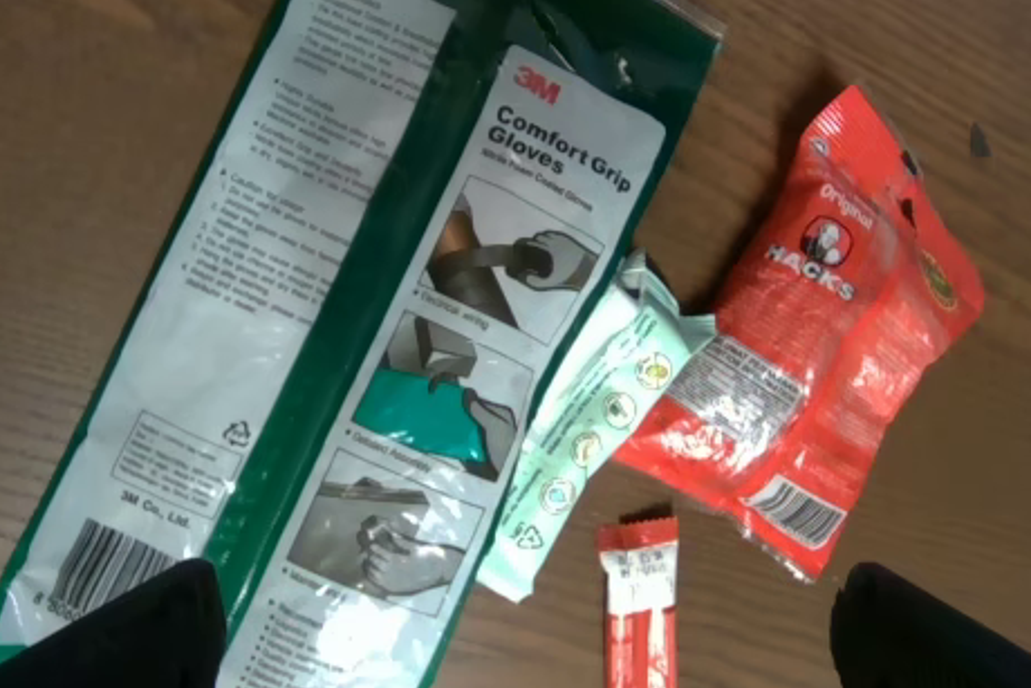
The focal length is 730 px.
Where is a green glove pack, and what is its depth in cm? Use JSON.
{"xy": [476, 72], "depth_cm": 23.3}
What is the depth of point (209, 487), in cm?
22.7
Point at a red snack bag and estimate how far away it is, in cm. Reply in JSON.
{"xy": [855, 296], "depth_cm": 26.2}
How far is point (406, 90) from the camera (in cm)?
23.2
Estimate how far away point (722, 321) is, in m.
0.268
